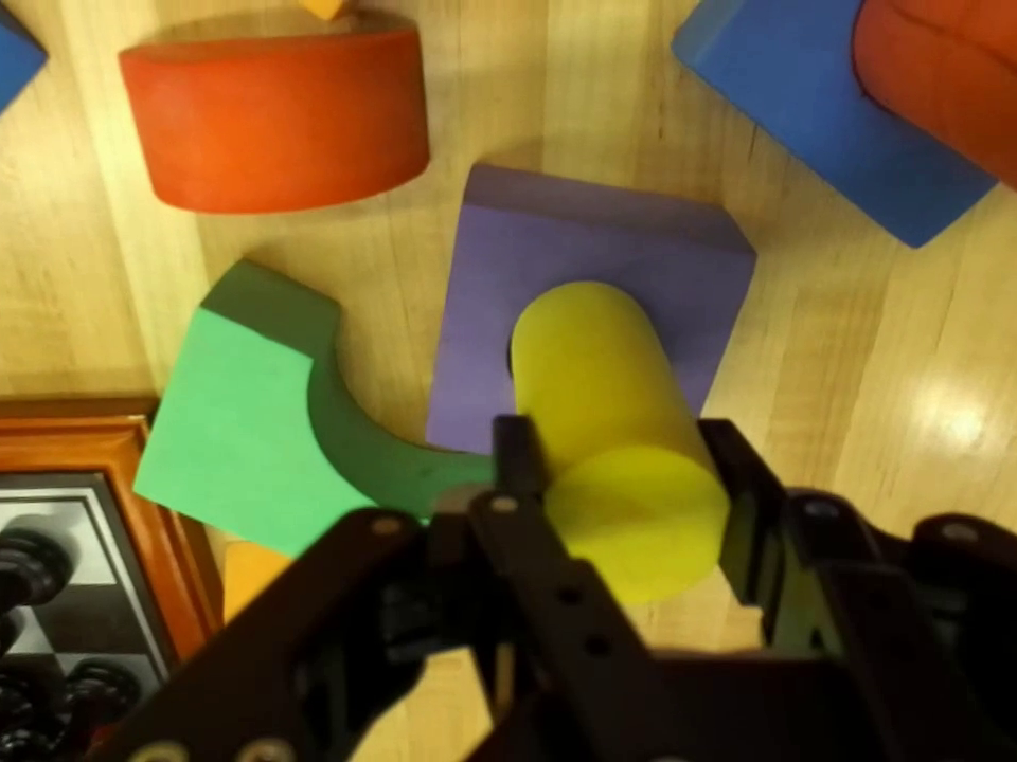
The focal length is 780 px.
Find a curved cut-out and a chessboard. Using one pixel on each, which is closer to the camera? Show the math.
Curved cut-out: pixel (280, 118), depth ~ 18.5 cm
Chessboard: pixel (96, 622), depth ~ 31.1 cm
Comparison: 18.5 < 31.1
Closer to the camera: curved cut-out
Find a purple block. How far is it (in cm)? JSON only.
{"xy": [553, 231], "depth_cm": 19.6}
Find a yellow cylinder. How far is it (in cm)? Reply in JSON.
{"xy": [638, 501], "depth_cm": 14.3}
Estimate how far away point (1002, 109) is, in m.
0.116
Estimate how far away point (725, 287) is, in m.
0.200
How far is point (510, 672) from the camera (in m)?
0.102
